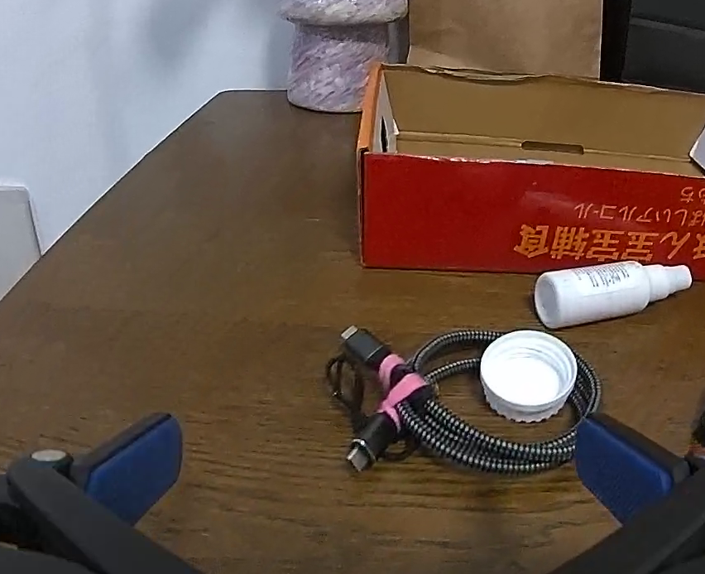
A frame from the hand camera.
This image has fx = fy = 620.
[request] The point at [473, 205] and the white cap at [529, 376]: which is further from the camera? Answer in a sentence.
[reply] Out of the point at [473, 205] and the white cap at [529, 376], the one further from the camera is the point at [473, 205].
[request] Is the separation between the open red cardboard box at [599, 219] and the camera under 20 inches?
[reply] Yes.
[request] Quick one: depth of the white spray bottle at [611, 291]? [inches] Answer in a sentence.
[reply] From the viewpoint of this photo, the white spray bottle at [611, 291] is 11.5 inches away.
